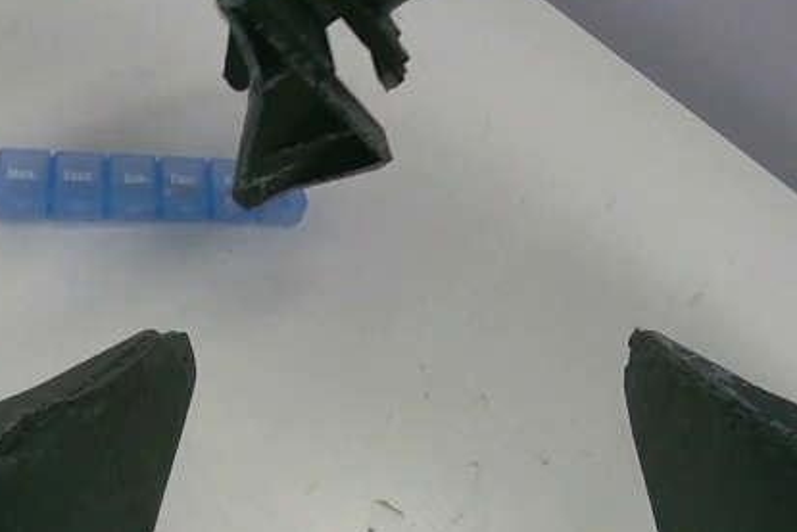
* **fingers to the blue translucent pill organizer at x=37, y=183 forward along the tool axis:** 8 inches
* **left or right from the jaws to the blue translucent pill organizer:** Left
